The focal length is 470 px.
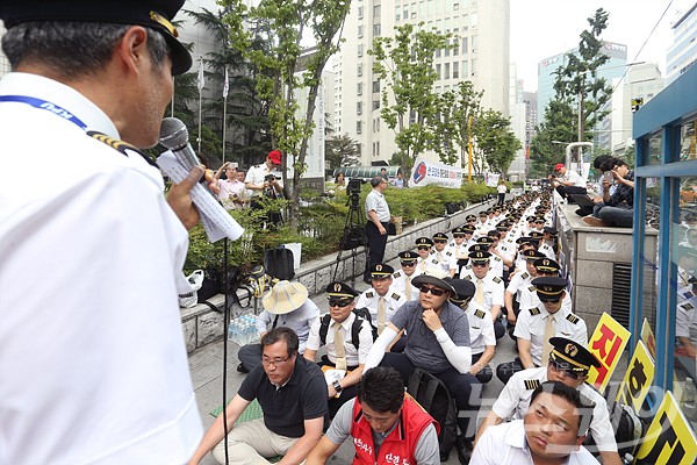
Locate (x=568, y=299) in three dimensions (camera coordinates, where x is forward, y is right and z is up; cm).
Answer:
(505, 237, -72)

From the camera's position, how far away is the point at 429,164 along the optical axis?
1644cm

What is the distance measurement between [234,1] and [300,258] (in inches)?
192

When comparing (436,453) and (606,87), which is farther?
(606,87)

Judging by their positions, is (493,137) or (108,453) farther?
(493,137)

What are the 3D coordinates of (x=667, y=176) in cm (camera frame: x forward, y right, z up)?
(306, 208, 37)

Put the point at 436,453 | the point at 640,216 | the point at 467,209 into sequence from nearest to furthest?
the point at 436,453, the point at 640,216, the point at 467,209

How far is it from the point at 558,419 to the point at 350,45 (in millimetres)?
67794

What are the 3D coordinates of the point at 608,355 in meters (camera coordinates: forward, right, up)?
(4.02, 2.22, -1.05)

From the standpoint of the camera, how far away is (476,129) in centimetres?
3616

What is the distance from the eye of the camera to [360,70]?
213ft

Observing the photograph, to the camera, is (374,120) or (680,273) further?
(374,120)

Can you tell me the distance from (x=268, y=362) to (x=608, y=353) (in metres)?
2.88

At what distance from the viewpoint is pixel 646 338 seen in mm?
3787

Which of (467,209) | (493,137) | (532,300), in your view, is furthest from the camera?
(493,137)

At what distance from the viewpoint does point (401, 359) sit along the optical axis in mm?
4309

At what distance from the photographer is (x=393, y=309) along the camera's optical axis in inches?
229

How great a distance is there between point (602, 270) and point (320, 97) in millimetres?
6673

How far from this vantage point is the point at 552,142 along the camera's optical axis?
126ft

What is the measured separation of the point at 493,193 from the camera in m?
31.8

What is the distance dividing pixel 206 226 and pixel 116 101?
0.44 metres

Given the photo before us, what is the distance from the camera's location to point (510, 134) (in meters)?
48.8

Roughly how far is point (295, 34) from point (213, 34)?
2628cm
